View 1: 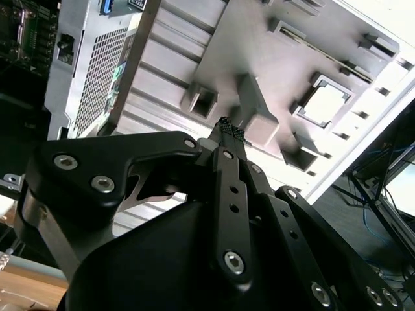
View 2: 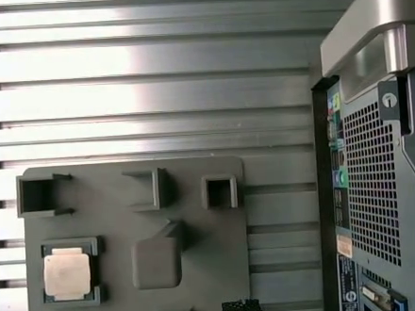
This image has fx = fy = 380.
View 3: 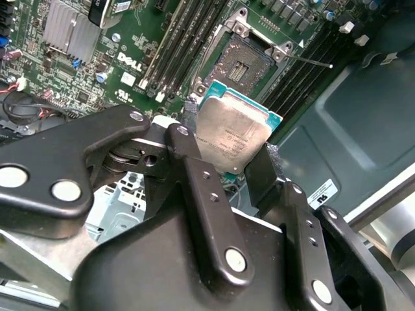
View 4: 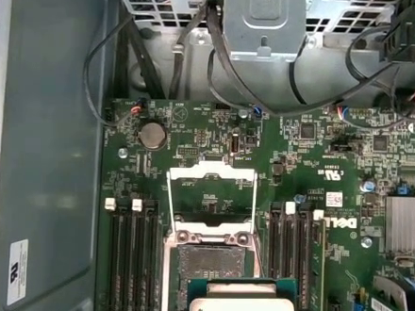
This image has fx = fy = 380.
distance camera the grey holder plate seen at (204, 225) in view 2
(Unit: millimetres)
Roughly 370 millimetres.
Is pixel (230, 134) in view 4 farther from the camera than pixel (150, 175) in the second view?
No.
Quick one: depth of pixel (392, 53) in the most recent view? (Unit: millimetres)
Roughly 241 millimetres.
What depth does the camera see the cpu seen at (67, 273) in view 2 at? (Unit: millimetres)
Roughly 352 millimetres.
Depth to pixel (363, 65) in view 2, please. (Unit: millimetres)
Roughly 272 millimetres.
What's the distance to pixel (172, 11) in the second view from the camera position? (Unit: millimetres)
Roughly 392 millimetres.
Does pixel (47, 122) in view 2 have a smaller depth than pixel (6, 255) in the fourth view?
No.
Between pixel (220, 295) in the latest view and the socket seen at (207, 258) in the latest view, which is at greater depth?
The socket seen at (207, 258) in the latest view.
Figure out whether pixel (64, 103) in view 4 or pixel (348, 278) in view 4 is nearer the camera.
Pixel (64, 103) in view 4.
